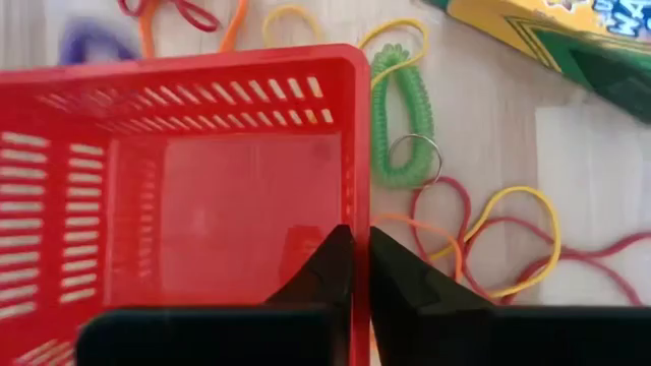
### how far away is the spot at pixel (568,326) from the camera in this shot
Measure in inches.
About 1.4 inches.

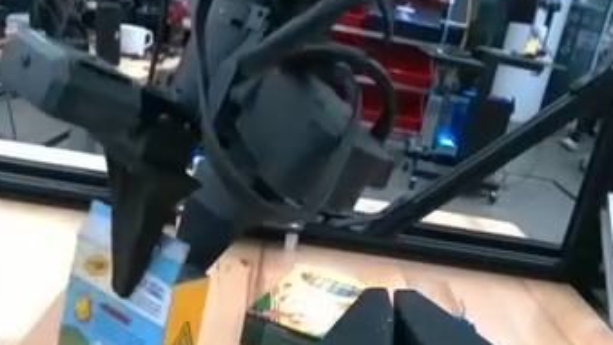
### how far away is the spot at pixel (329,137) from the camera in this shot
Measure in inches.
About 9.0 inches.

